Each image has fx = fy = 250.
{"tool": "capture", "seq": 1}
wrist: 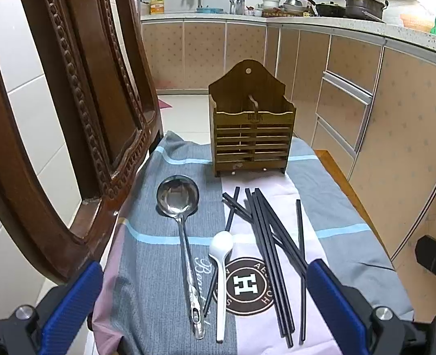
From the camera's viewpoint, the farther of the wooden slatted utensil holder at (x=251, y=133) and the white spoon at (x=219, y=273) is the wooden slatted utensil holder.
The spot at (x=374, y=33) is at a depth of sixty-six centimetres.
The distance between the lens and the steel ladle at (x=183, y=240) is thirty-three centimetres.
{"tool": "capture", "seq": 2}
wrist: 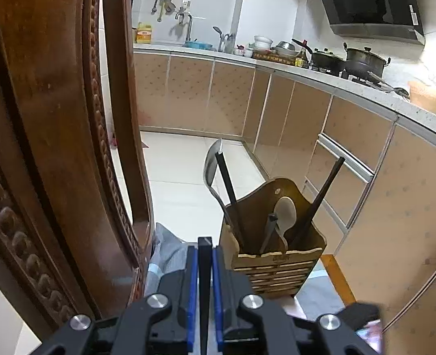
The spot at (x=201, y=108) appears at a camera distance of two hundred nineteen centimetres.
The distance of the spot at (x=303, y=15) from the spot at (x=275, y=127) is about one hundred thirty-one centimetres.
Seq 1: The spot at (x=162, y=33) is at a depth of one hundred ninety-six centimetres.
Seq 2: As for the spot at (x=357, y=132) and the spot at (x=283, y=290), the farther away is the spot at (x=357, y=132).
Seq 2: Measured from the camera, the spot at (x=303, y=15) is one hundred ninety-one centimetres away.
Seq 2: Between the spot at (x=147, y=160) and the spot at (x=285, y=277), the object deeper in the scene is the spot at (x=147, y=160).
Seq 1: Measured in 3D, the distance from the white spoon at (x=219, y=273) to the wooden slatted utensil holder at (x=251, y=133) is twenty-four centimetres.
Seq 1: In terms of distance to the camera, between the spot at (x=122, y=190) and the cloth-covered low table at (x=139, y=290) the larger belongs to the spot at (x=122, y=190).
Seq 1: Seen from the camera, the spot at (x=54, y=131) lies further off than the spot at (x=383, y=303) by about fifty-four centimetres.
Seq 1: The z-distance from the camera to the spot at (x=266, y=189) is forty-three centimetres.
